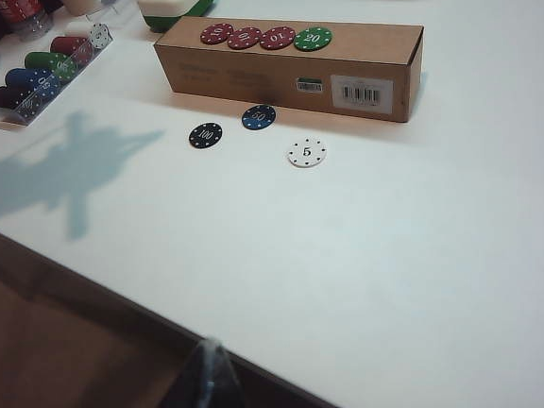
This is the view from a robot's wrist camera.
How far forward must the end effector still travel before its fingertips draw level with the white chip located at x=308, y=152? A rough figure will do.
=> 319 mm
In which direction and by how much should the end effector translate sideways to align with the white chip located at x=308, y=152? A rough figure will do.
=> Right 61 mm
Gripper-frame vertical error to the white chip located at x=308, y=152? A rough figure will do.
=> Down 119 mm
